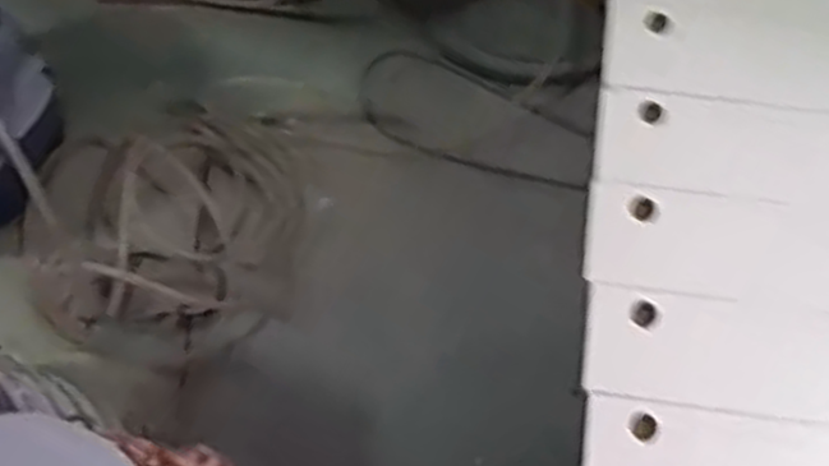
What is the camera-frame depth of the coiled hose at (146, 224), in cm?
132.3
